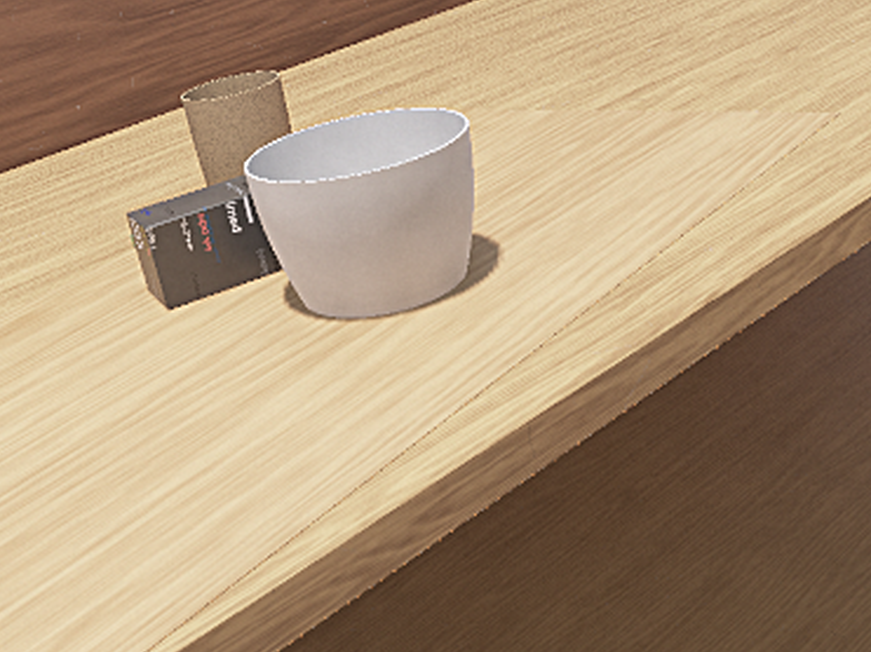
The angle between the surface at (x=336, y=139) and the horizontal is 87 degrees.
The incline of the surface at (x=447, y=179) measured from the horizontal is 85 degrees.
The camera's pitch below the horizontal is 24 degrees.
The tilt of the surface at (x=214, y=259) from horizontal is 90 degrees.
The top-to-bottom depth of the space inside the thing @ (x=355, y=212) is 8.0 cm.
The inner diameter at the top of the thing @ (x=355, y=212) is 12.3 cm.
